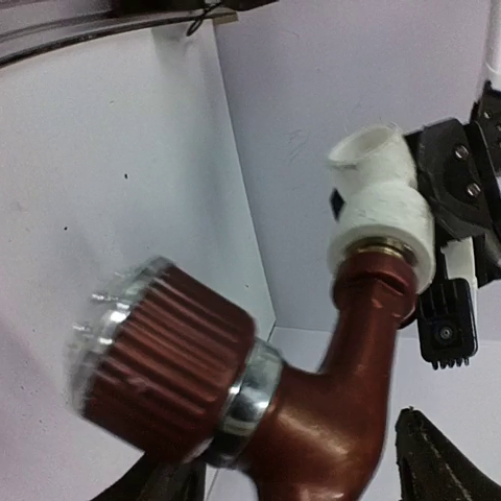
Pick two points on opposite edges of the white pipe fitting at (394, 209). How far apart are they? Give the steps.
Actual size ≈ 3.5 cm
Edge pixels: (342, 209), (429, 209)
Size in pixels = 429 − 342 = 87 px
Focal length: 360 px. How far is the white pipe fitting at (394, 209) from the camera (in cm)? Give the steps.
Distance from the camera = focal length × actual size ÷ size in pixels = 360 × 3.5 ÷ 87 = 14.5 cm
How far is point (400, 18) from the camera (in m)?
0.474
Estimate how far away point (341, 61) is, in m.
0.540
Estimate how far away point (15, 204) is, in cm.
23.5
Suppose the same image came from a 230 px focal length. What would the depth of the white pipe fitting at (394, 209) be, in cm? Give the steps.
Distance from the camera = focal length × actual size ÷ size in pixels = 230 × 3.5 ÷ 87 = 9.3 cm
